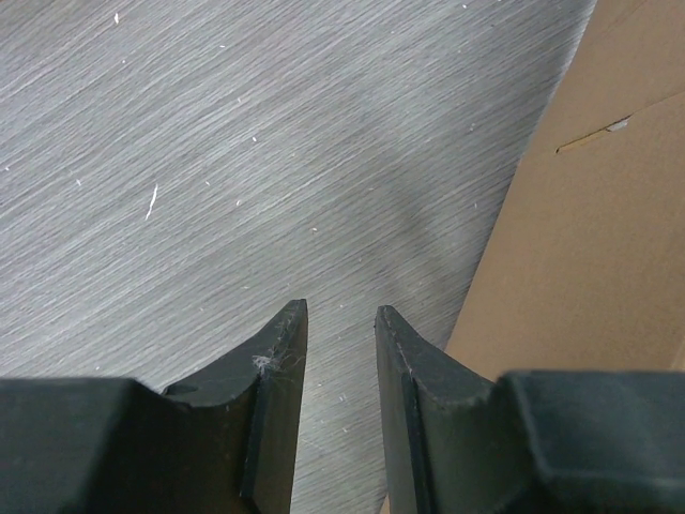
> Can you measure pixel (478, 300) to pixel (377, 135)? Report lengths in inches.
around 4.7 inches
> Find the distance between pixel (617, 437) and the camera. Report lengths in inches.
around 1.3 inches
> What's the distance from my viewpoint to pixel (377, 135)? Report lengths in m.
around 0.264 meters
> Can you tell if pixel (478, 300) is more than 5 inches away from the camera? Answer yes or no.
yes
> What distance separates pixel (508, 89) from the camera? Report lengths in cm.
around 25.3 centimeters
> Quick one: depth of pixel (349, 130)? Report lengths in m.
around 0.265 meters
